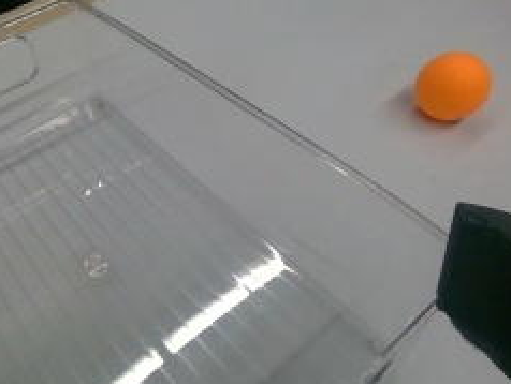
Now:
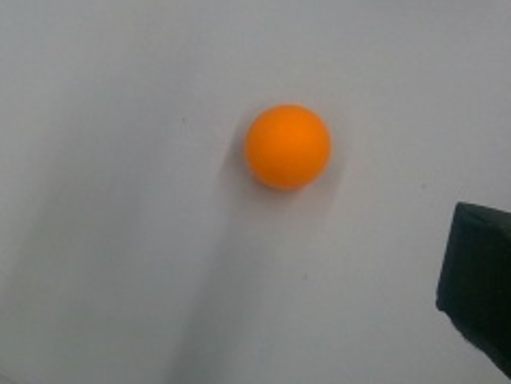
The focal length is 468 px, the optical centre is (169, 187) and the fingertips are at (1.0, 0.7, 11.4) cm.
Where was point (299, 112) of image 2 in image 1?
[467, 58]
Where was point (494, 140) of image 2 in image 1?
out of view
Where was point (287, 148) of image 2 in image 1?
[449, 83]
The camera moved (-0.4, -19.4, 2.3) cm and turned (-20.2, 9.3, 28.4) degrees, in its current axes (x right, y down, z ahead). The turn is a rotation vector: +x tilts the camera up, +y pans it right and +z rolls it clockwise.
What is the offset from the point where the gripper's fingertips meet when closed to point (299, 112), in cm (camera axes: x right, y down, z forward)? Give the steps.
Same point in image 1: (467, 58)
Lens distortion: small
Corrected for the turn = (467, 58) rotated by (20.2, -9.3, -28.4) degrees = (275, -260)
Disparity in y = -260 - 112 = -372 px
Pixels from centre = -260 - 187 = -447 px
Depth = (focal length * move down - pixels from centre * move ahead) / disparity = (468 * (-19.4) - (-447) * 2.3) / (-372) = (-9079.2 - (-1028.1)) / (-372) = -8051.1 / (-372) = 21.6 cm
Right of the camera = (x - centre x) * depth / focal length = (299 - 169) * 21.6 / 468 = 6.0 cm
Down from the camera = (y - centre y) * depth / focal length = (112 - 187) * 21.6 / 468 = -3.5 cm
From the fingertips = (right, down, depth) - fingertips = (6.0, -3.5, 21.6) - (1.0, 0.7, 11.4) = (5.0, -4.2, 10.2) cm
Would the fingertips close on that exact spot? no
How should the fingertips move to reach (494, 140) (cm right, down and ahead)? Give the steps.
Same point in image 1: out of view, so can't triangulate
Estimated depth ≈ 22.8 cm
Right of the camera ≈ 16.0 cm
Down from the camera ≈ -2.3 cm
From the fingertips = (right, down, depth) - fingertips = (16.0, -2.3, 22.8) - (1.0, 0.7, 11.4) = (15.0, -3.0, 11.4) cm
Would the fingertips close on that exact spot? no
